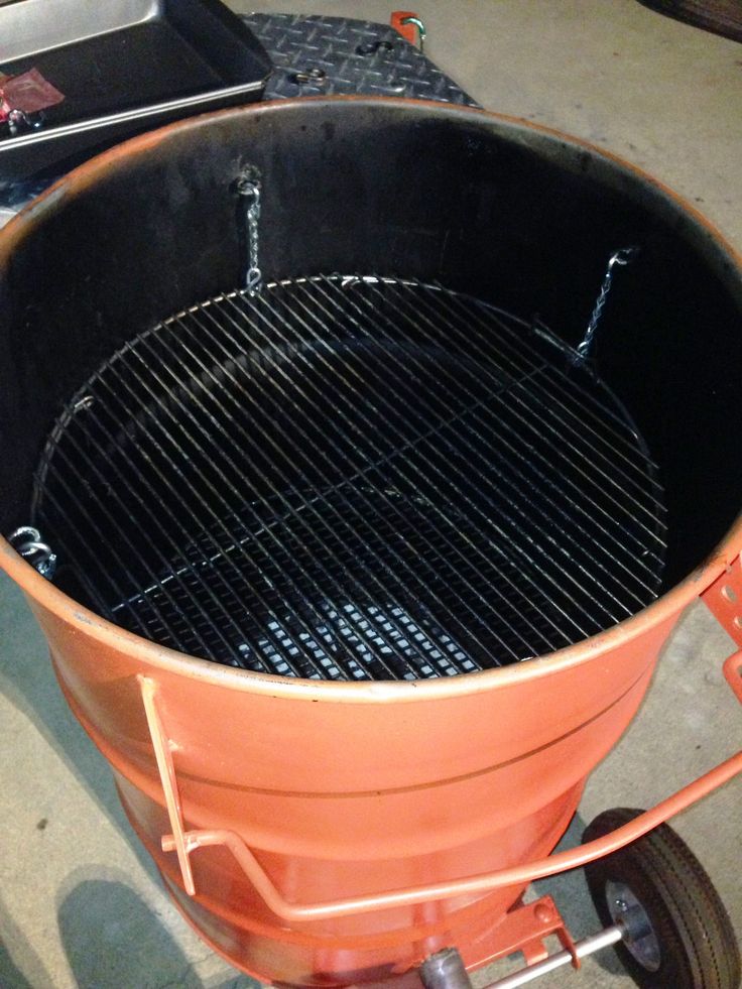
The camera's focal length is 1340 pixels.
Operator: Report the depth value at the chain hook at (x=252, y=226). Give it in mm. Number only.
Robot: 1447
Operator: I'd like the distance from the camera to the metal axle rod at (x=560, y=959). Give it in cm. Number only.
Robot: 145.0
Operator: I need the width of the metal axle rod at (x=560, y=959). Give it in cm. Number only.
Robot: 1.5
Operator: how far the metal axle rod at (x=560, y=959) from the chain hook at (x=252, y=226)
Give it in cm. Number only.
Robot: 85.7
